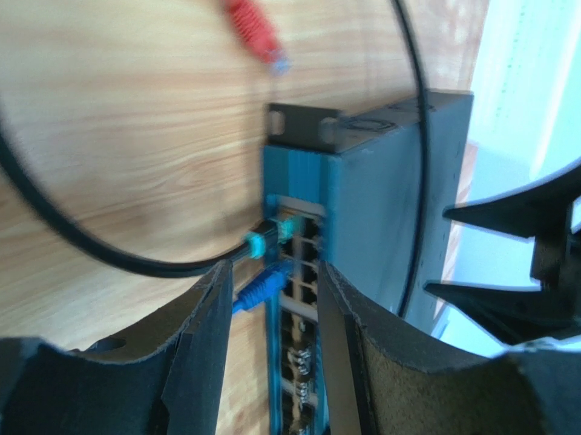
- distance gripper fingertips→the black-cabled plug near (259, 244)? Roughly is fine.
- approx. 0.03m
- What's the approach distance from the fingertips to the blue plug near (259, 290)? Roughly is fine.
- approx. 0.02m
